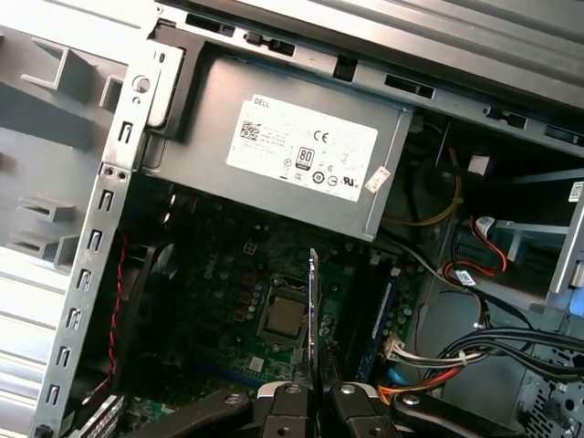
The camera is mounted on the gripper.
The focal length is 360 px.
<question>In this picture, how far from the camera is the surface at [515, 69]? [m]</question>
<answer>0.357 metres</answer>
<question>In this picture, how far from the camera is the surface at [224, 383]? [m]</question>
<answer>0.337 metres</answer>
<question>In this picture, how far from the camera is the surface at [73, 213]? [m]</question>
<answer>0.357 metres</answer>
